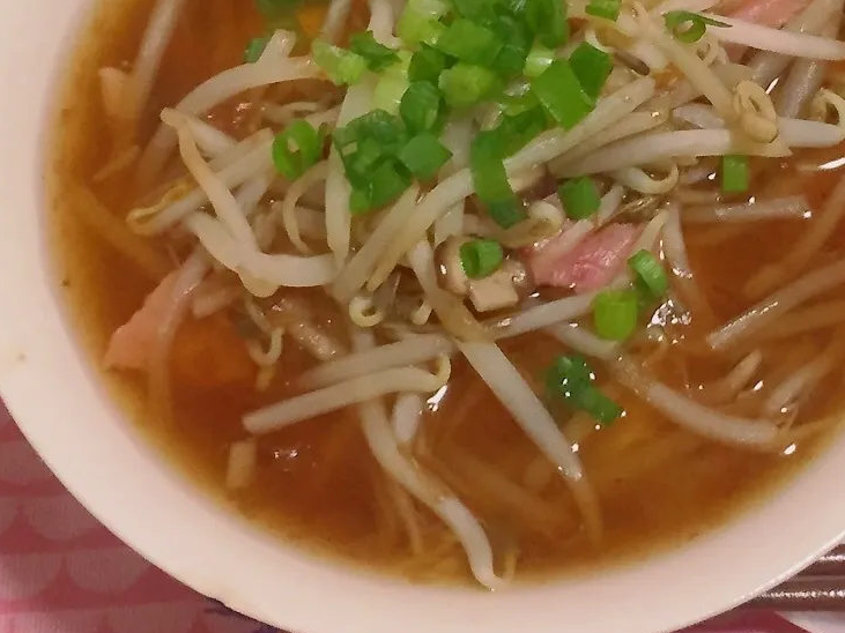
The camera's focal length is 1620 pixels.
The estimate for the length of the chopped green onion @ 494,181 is 17 mm.
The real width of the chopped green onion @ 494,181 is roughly 6 mm.
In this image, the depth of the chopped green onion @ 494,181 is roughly 286 mm.
